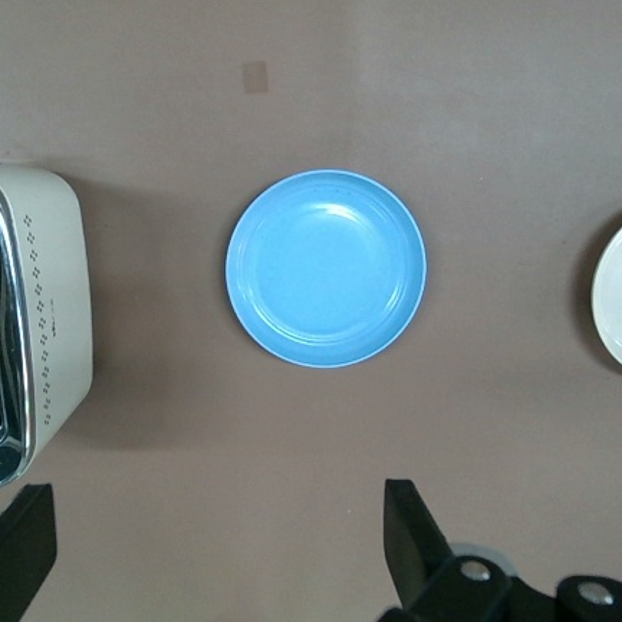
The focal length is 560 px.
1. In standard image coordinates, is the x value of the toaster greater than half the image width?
No
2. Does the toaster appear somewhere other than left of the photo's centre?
No
